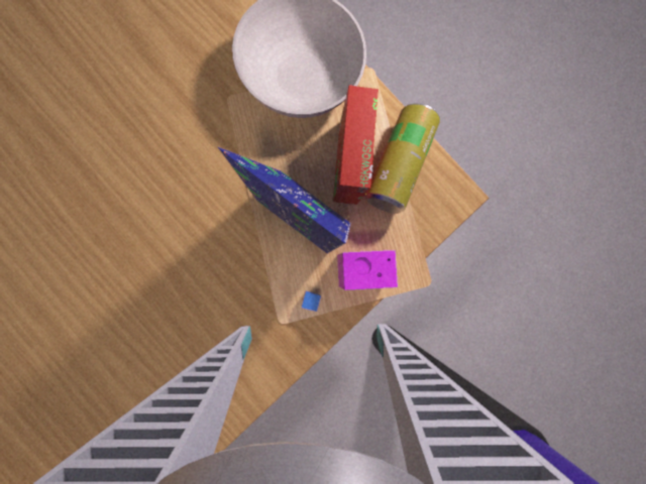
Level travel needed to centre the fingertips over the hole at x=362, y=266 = 70 mm
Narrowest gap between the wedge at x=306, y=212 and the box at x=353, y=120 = 8 mm
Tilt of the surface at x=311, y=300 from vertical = 89°
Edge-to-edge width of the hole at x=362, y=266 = 21 mm
